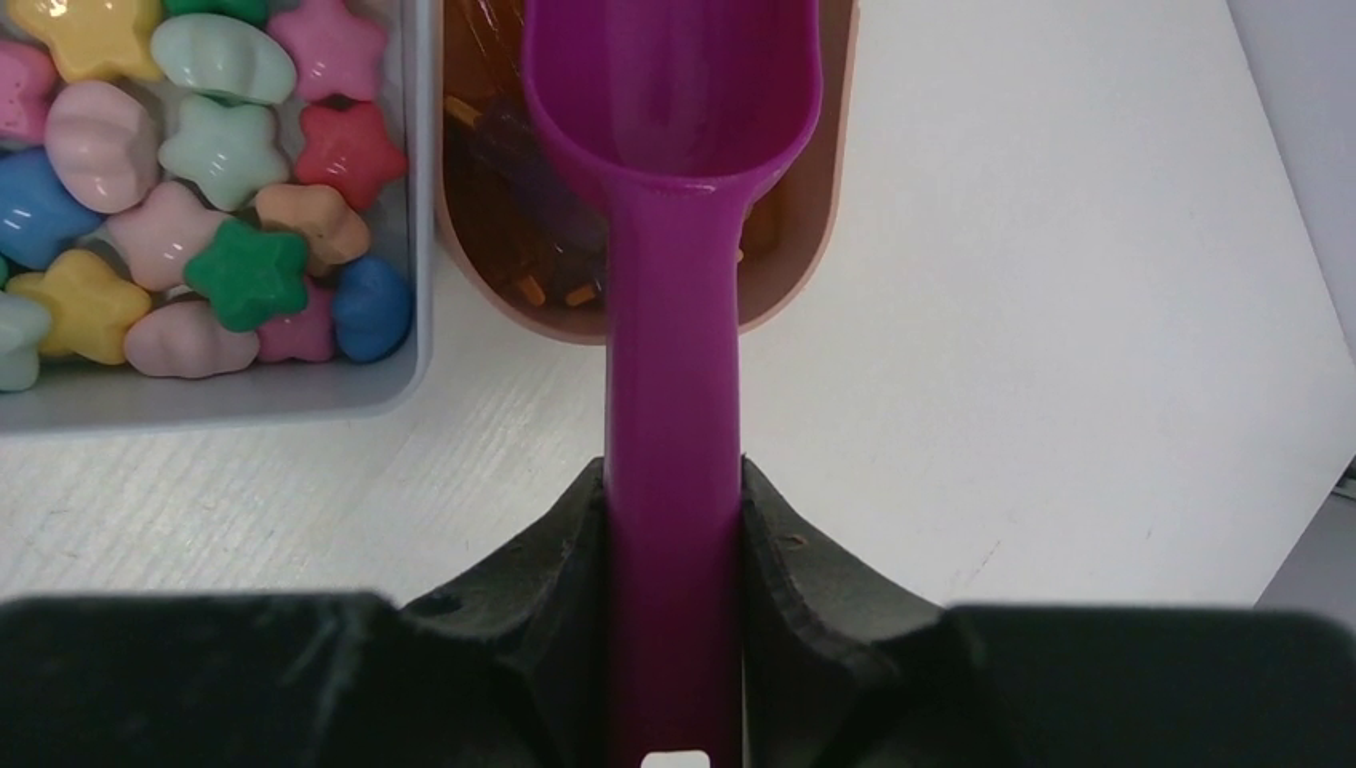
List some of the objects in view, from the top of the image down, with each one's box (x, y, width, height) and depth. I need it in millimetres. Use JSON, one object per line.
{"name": "pink star toy", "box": [267, 0, 120, 102], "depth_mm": 151}
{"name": "pink heart toy", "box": [45, 80, 115, 134], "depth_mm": 134}
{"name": "pale green star toy", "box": [158, 96, 133, 115], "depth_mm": 149}
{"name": "red star toy", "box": [296, 102, 112, 109], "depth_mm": 157}
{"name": "blue plastic toy", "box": [0, 149, 104, 121], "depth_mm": 139}
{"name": "pink heart toy", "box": [107, 181, 120, 110], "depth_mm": 147}
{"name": "green star toy", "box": [184, 219, 125, 114], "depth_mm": 145}
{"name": "yellow star toy", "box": [5, 250, 147, 115], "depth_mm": 143}
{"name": "blue plastic toy", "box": [333, 256, 81, 107], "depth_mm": 162}
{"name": "pink star toy", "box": [257, 277, 79, 86], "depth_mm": 160}
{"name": "pale green star toy", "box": [0, 293, 53, 99], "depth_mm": 133}
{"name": "pink heart toy", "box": [123, 301, 138, 78], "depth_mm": 147}

